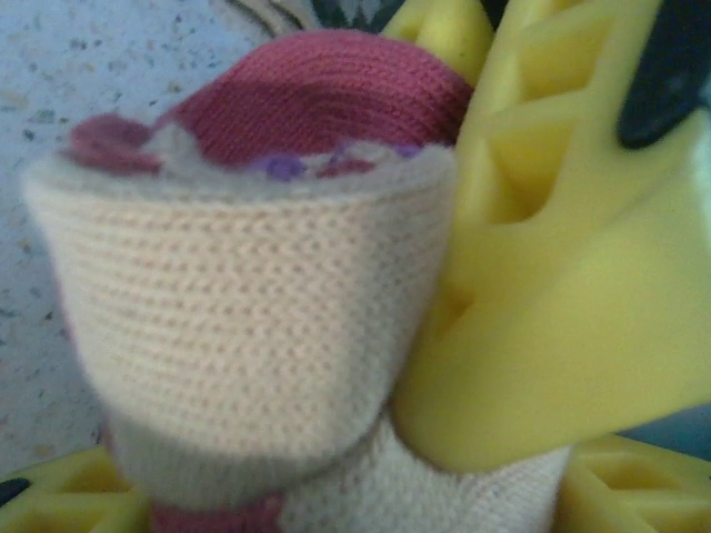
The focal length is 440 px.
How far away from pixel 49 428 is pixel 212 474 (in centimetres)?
6.1

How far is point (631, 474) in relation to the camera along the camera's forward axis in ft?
0.228

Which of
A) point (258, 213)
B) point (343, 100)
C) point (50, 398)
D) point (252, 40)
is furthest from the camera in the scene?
point (252, 40)

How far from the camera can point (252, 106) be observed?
6.1cm

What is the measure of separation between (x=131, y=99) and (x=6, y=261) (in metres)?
0.051

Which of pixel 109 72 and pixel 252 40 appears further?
pixel 252 40

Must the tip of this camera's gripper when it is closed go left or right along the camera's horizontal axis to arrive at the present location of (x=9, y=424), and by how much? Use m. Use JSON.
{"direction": "left", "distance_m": 0.067}

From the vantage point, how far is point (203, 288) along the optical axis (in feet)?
0.124

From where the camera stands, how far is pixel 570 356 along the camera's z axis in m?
0.040

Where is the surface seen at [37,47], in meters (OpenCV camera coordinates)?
(-0.070, -0.049, 0.095)

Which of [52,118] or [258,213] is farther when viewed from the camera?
[52,118]

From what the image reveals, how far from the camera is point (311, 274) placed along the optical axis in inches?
1.53

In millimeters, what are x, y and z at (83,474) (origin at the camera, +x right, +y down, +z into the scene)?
(-43, 32, 67)

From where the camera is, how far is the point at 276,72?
61 mm

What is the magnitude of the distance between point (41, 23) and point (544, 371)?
122mm

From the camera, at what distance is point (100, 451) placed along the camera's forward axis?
0.072m

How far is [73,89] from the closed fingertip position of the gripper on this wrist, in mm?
102

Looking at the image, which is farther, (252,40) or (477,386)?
(252,40)

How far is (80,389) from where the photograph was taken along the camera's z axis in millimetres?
92

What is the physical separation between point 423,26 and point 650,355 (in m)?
0.053

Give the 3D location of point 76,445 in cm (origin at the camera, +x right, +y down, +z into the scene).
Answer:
(-5.8, 3.6, 8.9)

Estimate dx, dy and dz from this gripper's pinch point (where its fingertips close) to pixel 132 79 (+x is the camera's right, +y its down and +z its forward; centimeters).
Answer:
(-6.0, -8.5, 1.9)

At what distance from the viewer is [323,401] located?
44mm

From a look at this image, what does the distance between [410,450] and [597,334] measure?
0.92 inches

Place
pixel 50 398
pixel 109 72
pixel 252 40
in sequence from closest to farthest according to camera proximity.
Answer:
1. pixel 50 398
2. pixel 109 72
3. pixel 252 40

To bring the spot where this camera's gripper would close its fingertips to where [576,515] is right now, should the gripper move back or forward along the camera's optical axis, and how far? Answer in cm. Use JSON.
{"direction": "back", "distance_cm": 3.3}
